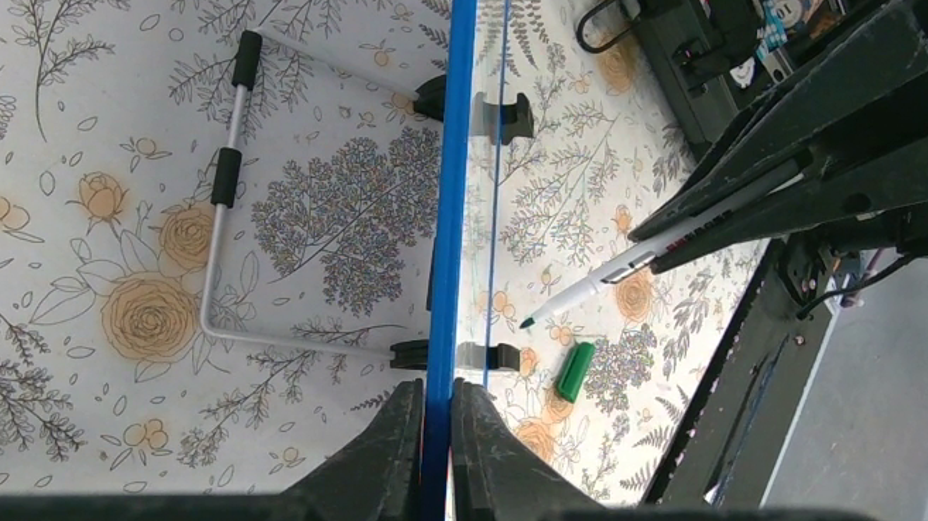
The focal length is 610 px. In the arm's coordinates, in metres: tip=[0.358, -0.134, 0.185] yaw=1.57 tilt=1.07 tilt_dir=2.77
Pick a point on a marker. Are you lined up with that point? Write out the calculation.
Marker: pixel (784, 174)
Going straight down, the gripper lands at: (251, 384)
Gap right in the image: about 0.146 m
Gap up in the image: about 0.080 m
Image right, in the arm's axes = (cos(yaw), sin(yaw)) = (cos(1.57), sin(1.57)) = (0.001, 1.000)
Image up, in the arm's axes = (-sin(yaw), cos(yaw)) = (-1.000, 0.001)
Move = gap right * image right + gap up * image up = 0.146 * (0.001, 1.000) + 0.080 * (-1.000, 0.001) = (-0.080, 0.146) m
Target = tip + move = (0.358, -0.134) + (-0.080, 0.146) = (0.278, 0.012) m
Length of the move = sqrt((-0.080)^2 + 0.146^2) = 0.166 m
Lined up (within 0.02 m)? 0.166 >= 0.02, so no
